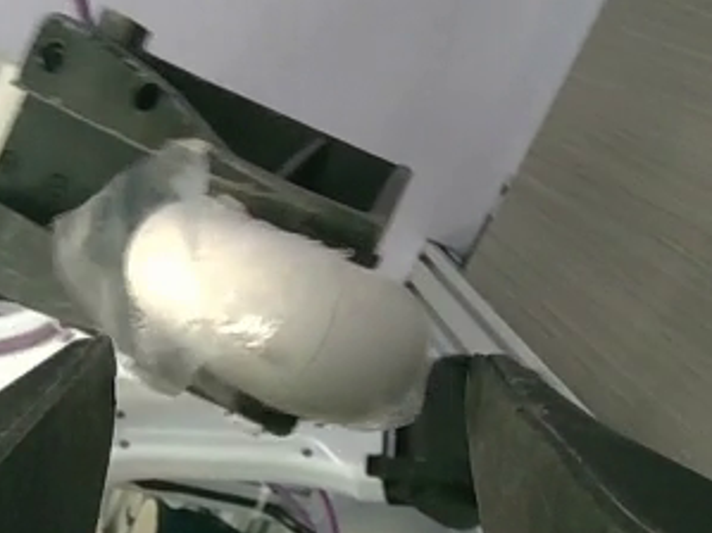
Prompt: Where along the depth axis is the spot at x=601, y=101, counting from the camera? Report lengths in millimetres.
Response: 700 millimetres

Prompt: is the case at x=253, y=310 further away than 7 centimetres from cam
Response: yep

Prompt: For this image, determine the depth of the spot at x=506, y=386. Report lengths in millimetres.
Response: 122 millimetres

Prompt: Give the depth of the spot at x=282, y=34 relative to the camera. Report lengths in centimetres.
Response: 74.5 centimetres

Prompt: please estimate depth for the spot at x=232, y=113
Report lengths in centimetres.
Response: 23.5 centimetres

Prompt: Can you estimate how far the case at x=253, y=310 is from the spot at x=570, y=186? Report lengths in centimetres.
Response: 59.5 centimetres

